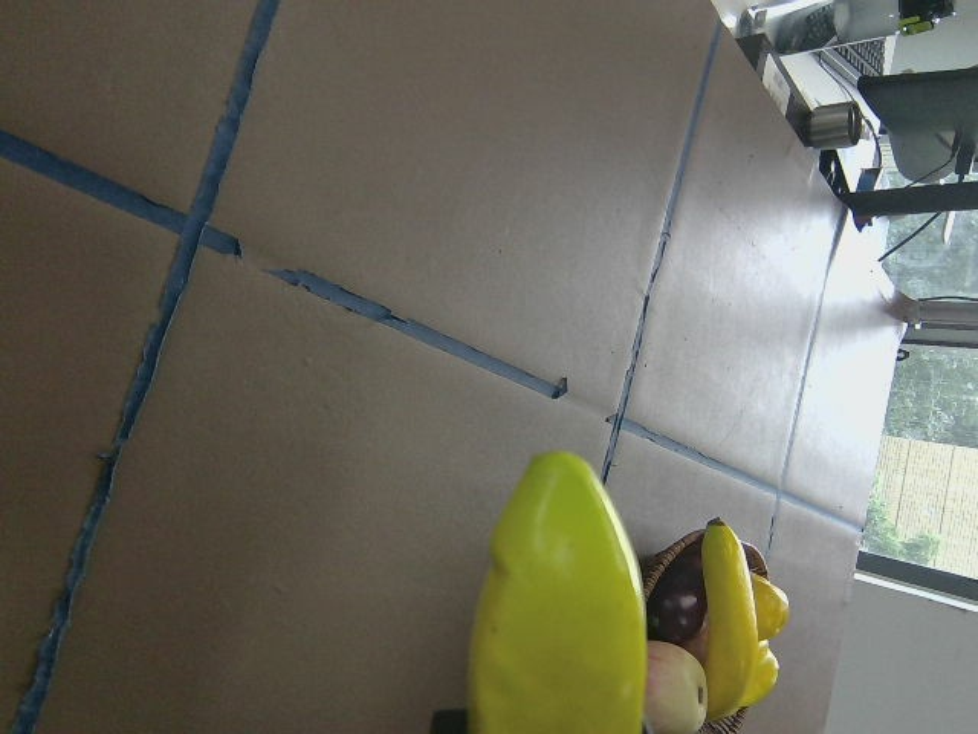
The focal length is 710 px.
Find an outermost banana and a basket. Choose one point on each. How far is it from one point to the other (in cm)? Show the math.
Outermost banana: pixel (731, 646), depth ≈ 61.8 cm
Basket: pixel (653, 566), depth ≈ 62.9 cm
Offset across the image ≈ 9.3 cm
Depth offset = 62.9 − 61.8 = 1.1 cm
Total distance = √(offset across the image² + depth offset²) = √(9.3² + 1.1²) = 9.4 cm
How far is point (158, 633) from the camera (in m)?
0.345
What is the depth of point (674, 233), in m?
0.658
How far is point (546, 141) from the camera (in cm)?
51.6
